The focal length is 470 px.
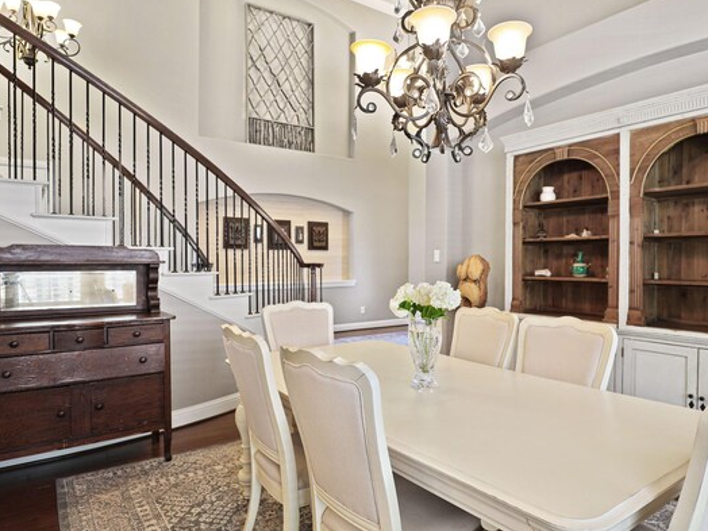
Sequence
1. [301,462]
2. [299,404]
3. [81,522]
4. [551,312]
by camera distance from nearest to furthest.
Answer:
[299,404]
[301,462]
[81,522]
[551,312]

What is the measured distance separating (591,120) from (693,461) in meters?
2.87

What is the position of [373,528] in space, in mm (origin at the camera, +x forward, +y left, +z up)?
(1313, -57, -745)

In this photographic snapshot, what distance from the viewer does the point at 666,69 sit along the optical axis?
310 cm

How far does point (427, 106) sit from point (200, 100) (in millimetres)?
5277

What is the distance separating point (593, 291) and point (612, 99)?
4.90 feet

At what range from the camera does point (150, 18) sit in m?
6.08

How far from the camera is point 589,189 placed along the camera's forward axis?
3702 millimetres

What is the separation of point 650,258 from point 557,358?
1.48 m

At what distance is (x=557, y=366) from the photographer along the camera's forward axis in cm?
229

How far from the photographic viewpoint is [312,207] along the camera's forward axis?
7.84 m

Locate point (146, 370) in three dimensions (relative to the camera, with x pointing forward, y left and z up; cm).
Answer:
(307, 131, -67)

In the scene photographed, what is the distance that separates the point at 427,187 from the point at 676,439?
3.57 meters

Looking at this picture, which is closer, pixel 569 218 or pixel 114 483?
pixel 114 483

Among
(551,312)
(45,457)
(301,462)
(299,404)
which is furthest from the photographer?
(551,312)

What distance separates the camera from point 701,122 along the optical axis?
8.80 feet

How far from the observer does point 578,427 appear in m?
1.50

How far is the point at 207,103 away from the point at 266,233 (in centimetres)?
202

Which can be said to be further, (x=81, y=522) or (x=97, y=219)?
(x=97, y=219)

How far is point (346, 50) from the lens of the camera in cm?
800

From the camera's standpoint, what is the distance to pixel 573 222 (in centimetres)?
384

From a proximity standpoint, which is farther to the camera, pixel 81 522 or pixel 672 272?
pixel 672 272

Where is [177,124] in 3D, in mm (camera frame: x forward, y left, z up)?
(6293, 2283, 1829)
